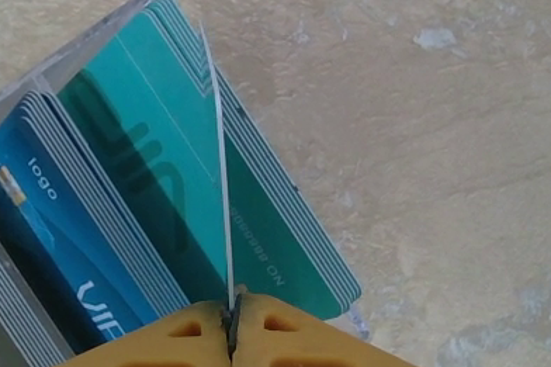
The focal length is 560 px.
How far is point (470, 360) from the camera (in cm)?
20.5
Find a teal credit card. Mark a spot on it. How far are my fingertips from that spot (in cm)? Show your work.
Where the fingertips would meet: at (235, 325), depth ≈ 9.4 cm
Teal credit card: at (139, 101), depth ≈ 13.4 cm
Forward = object depth - fingertip depth = 13.4 - 9.4 = 4.0 cm
Right of the fingertips ≈ -2.3 cm
Down from the fingertips ≈ -4.0 cm
Straight-line distance = √(forward² + right² + down²) = √(4.0² + (-2.3)² + (-4.0)²) = 6.1 cm
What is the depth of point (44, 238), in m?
0.140
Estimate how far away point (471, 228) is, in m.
0.208
